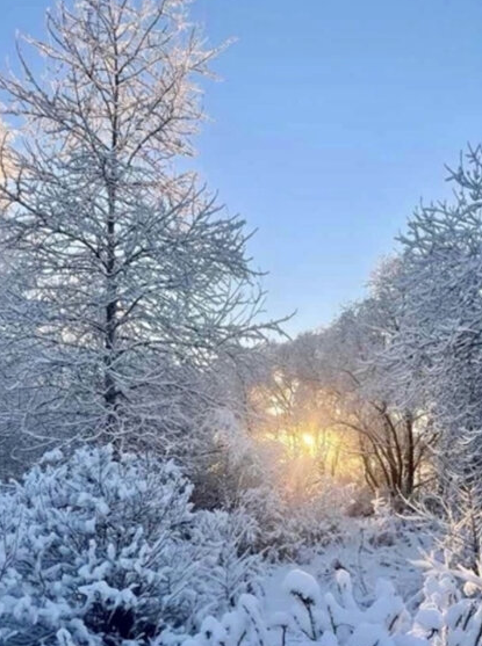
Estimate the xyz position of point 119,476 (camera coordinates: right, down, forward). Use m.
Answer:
(-1.00, 1.28, 5.10)

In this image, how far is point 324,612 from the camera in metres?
2.64

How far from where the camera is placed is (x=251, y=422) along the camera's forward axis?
9304mm

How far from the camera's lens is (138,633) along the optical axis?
14.6ft

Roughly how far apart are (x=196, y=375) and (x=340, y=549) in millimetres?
3501

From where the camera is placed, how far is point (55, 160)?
8303mm

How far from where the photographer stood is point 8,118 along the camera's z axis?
9.94 metres

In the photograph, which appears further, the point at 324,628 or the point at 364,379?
the point at 364,379

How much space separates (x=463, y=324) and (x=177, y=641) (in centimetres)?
599

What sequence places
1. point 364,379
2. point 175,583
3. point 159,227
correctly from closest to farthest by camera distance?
point 175,583, point 159,227, point 364,379

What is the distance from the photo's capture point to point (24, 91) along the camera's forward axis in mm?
8593

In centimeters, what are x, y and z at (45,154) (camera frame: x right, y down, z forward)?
(-246, -211, 835)

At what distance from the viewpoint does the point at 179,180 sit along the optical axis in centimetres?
922

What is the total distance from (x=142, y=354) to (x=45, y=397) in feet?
4.59

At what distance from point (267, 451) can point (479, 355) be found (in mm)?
3554

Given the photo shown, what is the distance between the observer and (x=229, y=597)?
5.35 meters

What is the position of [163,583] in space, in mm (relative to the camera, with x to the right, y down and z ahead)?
(-586, 1981, 4573)

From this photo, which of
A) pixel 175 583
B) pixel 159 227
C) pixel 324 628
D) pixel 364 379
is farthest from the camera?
pixel 364 379

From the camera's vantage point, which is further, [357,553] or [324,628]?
[357,553]

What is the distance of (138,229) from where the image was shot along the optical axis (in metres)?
8.08

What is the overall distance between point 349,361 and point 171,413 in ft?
37.0

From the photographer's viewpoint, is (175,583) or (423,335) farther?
(423,335)

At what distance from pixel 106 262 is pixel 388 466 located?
11036 mm
